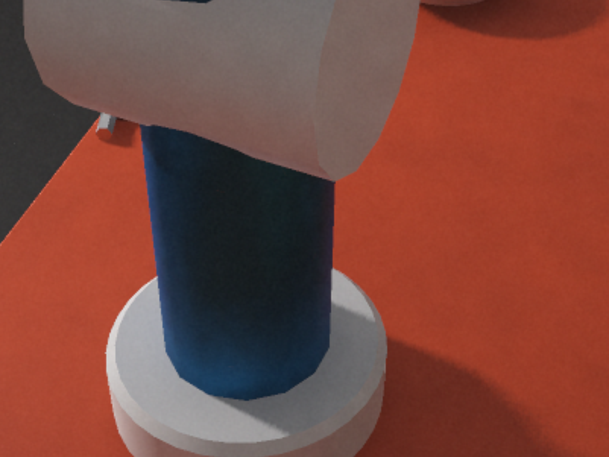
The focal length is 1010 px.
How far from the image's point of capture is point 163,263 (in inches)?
14.64

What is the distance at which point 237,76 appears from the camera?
0.923 ft

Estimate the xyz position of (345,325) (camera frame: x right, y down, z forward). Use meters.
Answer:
(0.017, 0.041, 0.426)

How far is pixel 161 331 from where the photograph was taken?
424 millimetres

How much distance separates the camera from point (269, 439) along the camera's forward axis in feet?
1.257

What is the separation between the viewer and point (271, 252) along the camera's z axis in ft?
1.145

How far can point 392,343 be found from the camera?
0.466 metres

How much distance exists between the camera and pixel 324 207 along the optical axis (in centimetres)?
35.6

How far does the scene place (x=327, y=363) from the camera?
0.411m

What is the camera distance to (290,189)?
1.096ft
